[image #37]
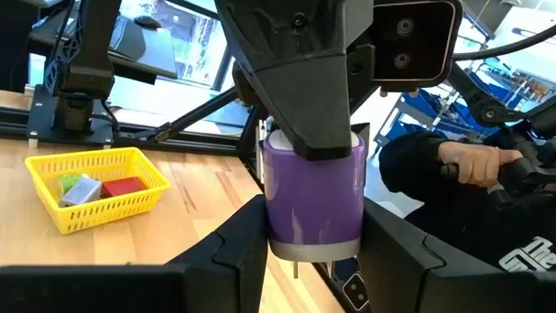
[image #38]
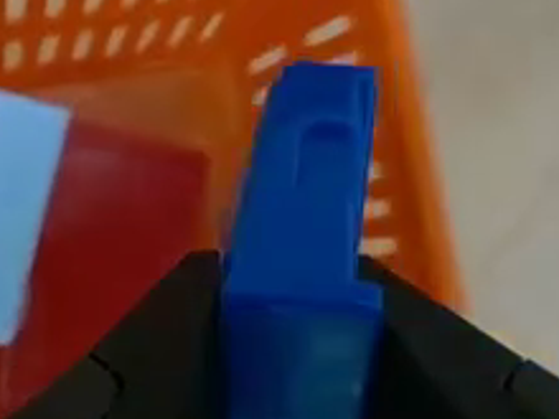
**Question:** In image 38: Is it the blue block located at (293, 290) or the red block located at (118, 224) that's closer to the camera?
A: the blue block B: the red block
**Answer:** A

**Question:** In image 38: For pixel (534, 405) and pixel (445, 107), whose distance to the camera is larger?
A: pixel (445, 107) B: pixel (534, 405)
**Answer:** A

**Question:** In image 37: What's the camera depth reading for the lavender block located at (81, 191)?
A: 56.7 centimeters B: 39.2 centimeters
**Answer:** B

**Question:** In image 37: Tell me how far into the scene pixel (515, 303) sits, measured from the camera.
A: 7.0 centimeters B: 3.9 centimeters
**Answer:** B

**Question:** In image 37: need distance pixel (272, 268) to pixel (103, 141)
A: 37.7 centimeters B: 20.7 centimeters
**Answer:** A

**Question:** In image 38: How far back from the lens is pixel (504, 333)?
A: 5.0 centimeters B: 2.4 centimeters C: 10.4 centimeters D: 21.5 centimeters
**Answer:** D

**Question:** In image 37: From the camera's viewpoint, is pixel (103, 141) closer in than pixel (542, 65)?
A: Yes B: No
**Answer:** A

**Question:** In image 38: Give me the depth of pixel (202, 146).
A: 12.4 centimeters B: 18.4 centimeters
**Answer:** B

